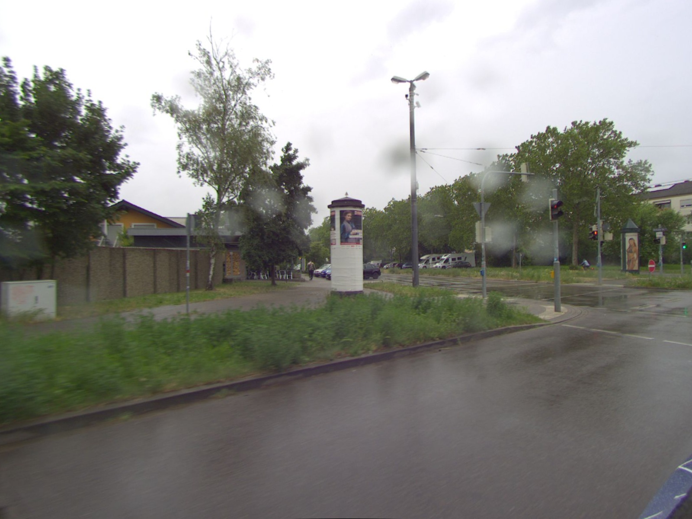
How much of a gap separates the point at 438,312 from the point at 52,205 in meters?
11.3

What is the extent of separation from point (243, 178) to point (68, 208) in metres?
9.84

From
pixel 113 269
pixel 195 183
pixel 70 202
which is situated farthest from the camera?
pixel 195 183

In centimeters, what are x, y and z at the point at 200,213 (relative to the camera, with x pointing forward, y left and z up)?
(2214, 748, 226)

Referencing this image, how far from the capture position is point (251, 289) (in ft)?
79.0

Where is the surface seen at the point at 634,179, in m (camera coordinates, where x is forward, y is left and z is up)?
(44.10, -29.83, 7.92)

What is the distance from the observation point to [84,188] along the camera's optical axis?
44.3 feet

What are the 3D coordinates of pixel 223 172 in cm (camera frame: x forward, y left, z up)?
(2017, 576, 395)

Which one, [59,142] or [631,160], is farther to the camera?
[631,160]

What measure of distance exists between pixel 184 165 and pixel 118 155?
5.62 meters

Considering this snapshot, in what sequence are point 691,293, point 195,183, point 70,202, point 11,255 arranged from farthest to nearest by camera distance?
1. point 195,183
2. point 691,293
3. point 70,202
4. point 11,255

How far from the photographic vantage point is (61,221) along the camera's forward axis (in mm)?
13560

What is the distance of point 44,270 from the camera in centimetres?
1485

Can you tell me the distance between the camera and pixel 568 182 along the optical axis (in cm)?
4454

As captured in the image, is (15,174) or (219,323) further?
(15,174)

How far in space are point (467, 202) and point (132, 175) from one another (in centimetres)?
5955

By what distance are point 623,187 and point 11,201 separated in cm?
4907

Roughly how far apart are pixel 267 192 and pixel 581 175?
34169 mm

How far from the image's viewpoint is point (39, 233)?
50.0 ft

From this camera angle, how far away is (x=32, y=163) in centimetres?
1253

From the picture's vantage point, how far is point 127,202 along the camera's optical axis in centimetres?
4000

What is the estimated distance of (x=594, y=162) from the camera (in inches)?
1819

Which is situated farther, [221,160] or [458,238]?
[458,238]
